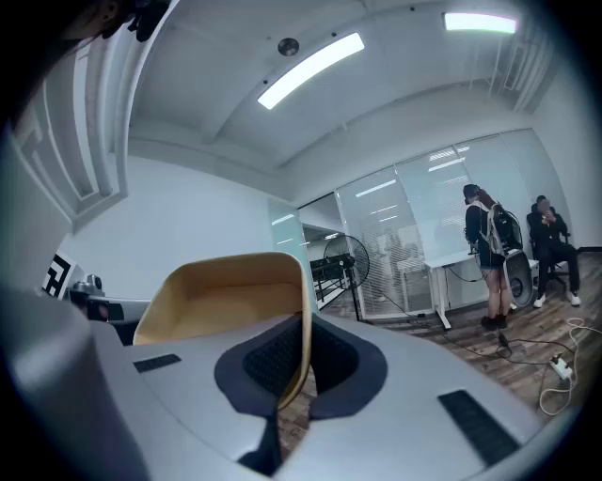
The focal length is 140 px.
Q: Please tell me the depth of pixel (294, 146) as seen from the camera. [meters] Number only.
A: 2.919
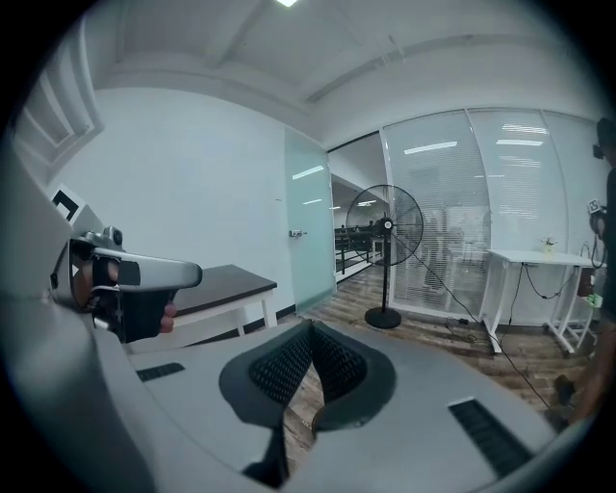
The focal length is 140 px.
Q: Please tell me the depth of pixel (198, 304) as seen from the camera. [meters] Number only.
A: 0.534
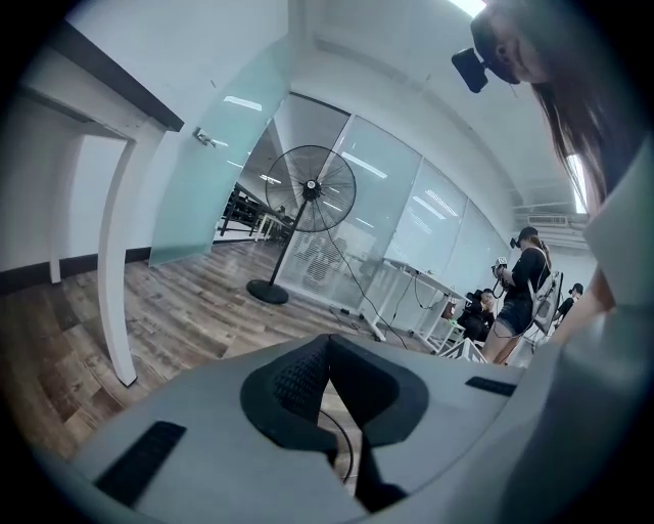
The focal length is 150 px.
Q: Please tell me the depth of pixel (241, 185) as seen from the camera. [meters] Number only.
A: 2.543
